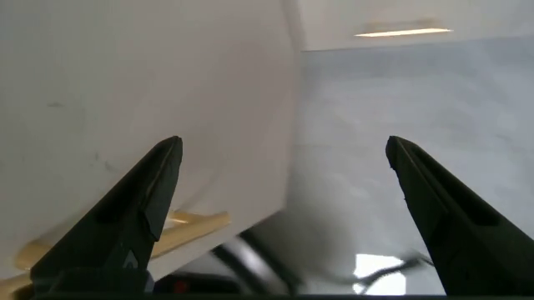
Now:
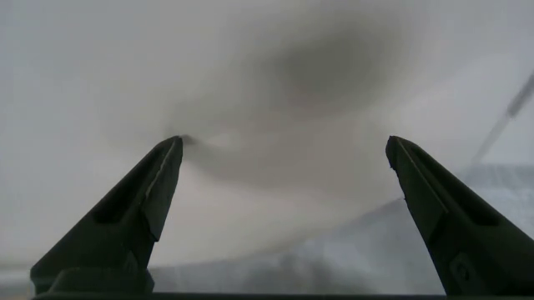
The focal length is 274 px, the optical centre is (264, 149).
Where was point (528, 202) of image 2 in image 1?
[333, 81]
